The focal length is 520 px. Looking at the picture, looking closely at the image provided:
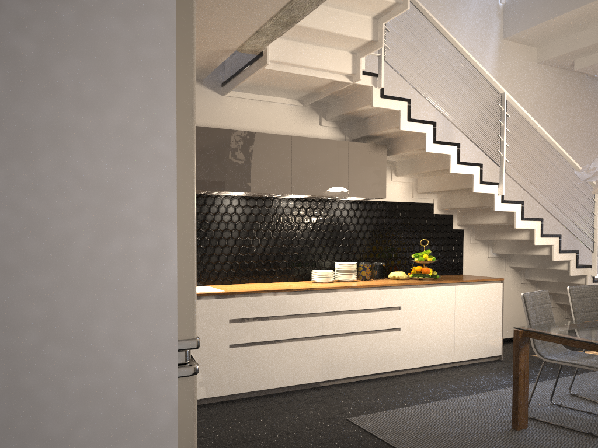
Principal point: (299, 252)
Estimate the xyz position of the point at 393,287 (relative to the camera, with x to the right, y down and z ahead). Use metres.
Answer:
(0.90, 0.33, 4.92)

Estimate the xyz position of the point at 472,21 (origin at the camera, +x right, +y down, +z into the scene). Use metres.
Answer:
(2.03, -2.71, 6.06)

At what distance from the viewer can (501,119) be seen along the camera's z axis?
5.04 m

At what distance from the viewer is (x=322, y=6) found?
12.2 ft

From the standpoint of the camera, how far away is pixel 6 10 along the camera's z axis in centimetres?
42

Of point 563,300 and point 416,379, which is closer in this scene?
point 416,379

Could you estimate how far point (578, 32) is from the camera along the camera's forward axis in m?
6.08

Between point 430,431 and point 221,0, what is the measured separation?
307 cm

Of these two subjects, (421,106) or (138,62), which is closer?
(138,62)

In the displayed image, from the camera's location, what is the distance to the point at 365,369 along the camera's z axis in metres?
4.78

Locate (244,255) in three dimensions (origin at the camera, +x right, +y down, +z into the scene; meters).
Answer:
(-0.51, 0.03, 4.83)

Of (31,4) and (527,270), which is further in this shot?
(527,270)

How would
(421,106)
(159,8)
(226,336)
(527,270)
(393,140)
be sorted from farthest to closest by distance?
(527,270), (421,106), (393,140), (226,336), (159,8)

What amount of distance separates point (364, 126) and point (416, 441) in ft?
9.93

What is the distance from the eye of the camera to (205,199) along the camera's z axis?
15.2 ft

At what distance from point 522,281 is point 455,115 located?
2807 mm

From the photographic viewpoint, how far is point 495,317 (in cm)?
553

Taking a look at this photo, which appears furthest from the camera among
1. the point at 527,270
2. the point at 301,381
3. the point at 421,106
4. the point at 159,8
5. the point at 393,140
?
the point at 527,270

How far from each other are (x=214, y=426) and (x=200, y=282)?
1.43 meters

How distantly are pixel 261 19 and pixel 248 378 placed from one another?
270cm

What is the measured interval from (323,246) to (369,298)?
773 millimetres

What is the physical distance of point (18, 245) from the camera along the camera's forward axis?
16.8 inches

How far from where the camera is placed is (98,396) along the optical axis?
1.50 feet
